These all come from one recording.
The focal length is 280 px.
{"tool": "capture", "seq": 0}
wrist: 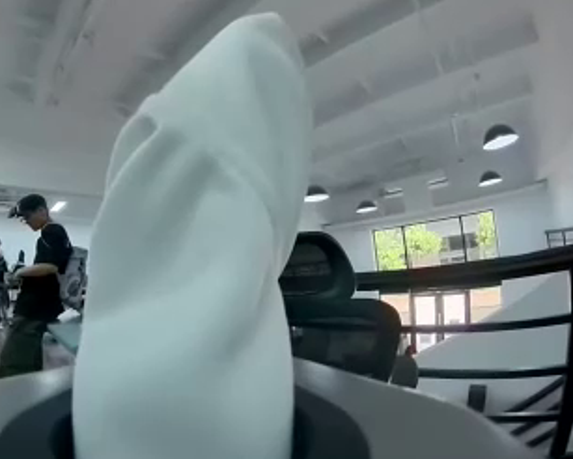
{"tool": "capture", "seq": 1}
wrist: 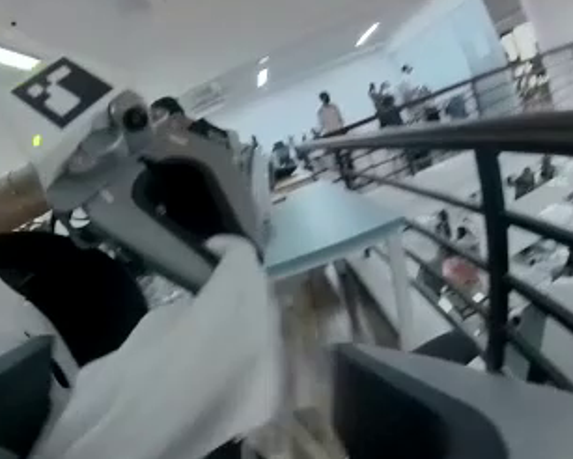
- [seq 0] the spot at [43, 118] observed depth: 9 ft.
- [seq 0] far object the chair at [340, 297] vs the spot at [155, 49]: The spot at [155, 49].
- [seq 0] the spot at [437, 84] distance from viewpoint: 15 ft.
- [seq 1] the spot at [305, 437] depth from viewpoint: 4 ft.
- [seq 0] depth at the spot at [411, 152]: 21 ft.
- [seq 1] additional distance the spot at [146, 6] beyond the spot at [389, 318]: 3 ft.
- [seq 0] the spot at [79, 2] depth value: 5 ft.
